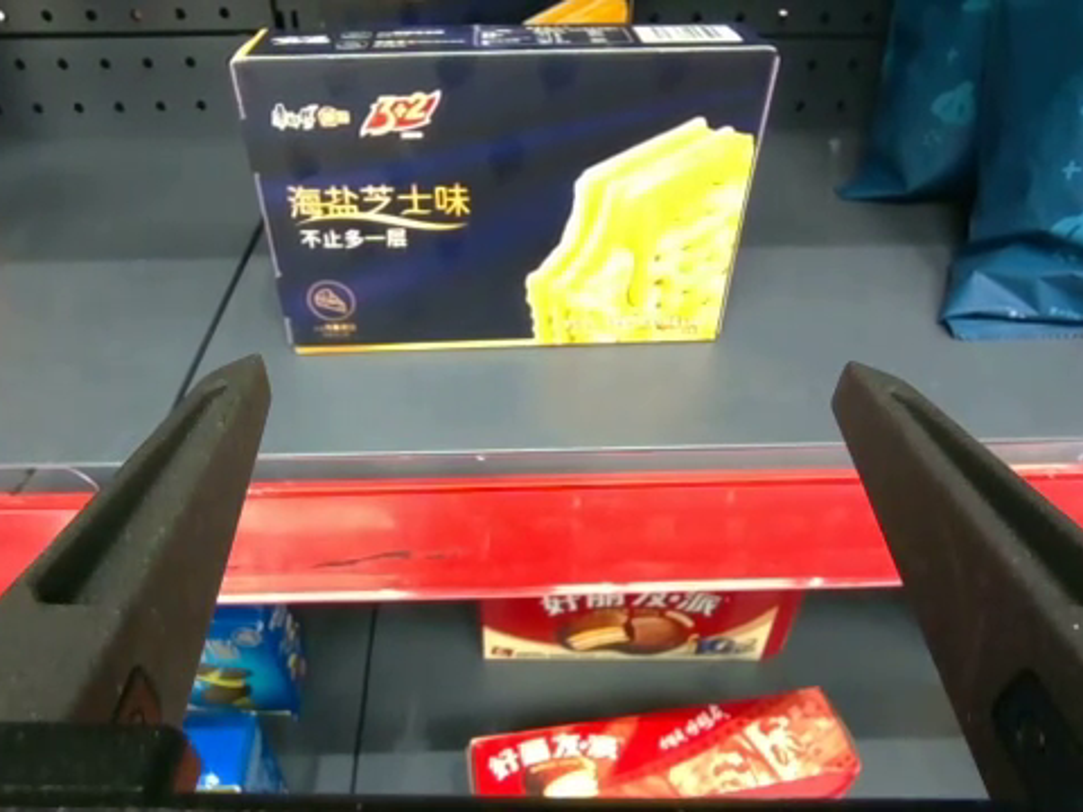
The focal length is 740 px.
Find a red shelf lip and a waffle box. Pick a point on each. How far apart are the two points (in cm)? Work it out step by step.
Red shelf lip: at (465, 537), depth ~ 29.7 cm
Waffle box: at (504, 165), depth ~ 30.1 cm
Offset across the image ~ 15.2 cm
Depth offset = 30.1 - 29.7 = 0.4 cm
Distance = sqrt(offset across the image**2 + depth offset**2) = sqrt(15.2**2 + 0.4**2) = 15.2 cm
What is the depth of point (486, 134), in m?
0.293
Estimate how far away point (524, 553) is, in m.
0.300
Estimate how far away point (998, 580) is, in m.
0.084
